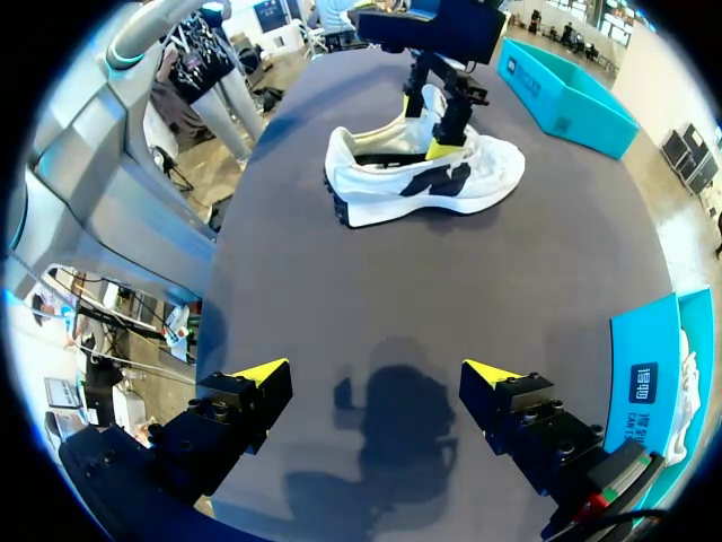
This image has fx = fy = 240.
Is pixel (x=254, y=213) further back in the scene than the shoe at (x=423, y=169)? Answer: yes
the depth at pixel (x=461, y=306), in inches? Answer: 10.5
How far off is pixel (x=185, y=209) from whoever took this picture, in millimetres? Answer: 535
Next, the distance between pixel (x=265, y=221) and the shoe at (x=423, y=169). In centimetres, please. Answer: 25.0
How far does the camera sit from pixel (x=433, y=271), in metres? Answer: 0.285
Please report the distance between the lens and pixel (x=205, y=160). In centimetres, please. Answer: 166.8
